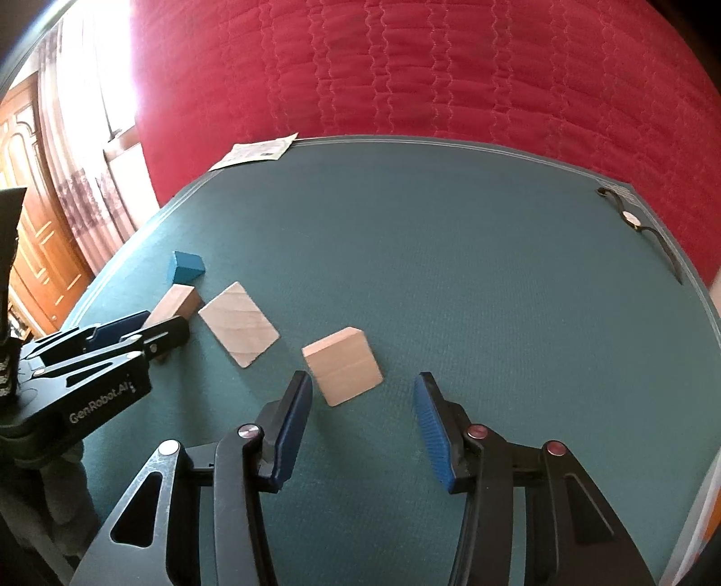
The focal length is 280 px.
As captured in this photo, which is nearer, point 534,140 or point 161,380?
point 161,380

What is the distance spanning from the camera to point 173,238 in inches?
10.06

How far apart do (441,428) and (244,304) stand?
121 millimetres

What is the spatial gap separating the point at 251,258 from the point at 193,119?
1.816ft

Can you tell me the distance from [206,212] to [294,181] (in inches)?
4.48

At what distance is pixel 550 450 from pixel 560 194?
31.1 centimetres

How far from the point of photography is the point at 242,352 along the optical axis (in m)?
0.144

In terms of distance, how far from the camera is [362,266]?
7.47 inches

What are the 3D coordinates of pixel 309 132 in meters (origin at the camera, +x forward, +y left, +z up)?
(0.440, 0.095, 0.322)

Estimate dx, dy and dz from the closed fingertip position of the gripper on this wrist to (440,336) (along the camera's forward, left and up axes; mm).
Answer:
(18, -43, 19)

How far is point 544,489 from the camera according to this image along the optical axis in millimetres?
51

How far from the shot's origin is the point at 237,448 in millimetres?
66

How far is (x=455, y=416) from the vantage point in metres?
0.084

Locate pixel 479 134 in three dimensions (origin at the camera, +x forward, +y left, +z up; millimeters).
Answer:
(364, -195, 281)

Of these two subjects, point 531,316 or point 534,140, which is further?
point 534,140

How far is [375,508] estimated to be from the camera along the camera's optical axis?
93 mm

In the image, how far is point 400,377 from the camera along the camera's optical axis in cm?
13.4

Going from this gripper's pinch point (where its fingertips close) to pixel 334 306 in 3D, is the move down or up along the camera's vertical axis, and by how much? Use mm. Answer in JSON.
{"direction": "up", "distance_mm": 35}

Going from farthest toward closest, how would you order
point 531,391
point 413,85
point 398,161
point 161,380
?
point 413,85 → point 398,161 → point 161,380 → point 531,391

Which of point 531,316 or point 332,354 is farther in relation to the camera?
point 531,316

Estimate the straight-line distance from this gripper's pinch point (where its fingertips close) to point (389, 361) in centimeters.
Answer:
1.9

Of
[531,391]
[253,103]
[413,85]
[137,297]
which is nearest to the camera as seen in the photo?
[531,391]

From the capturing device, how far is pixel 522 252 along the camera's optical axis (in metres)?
0.187

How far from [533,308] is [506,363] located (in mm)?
48

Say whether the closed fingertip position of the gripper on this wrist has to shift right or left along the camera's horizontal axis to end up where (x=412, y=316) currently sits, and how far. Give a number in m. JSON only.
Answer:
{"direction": "right", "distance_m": 0.028}

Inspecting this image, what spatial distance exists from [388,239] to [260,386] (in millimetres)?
139

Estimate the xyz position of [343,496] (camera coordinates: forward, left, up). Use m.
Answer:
(0.097, 0.007, -0.081)
